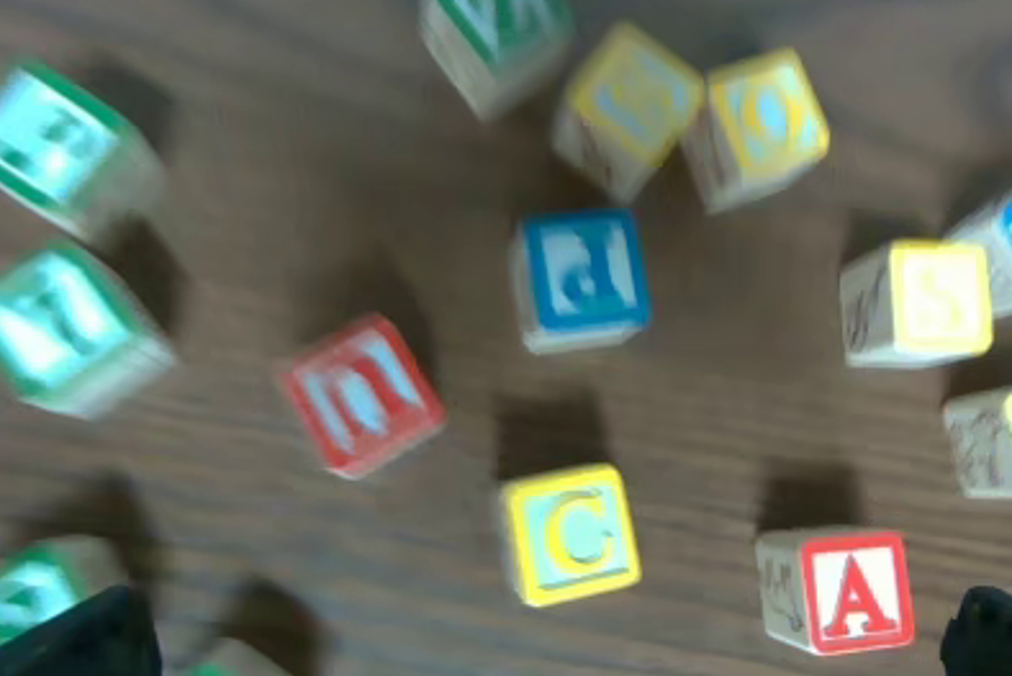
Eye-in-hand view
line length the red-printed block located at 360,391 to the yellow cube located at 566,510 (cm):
6
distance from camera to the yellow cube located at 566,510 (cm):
21
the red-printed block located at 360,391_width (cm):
3
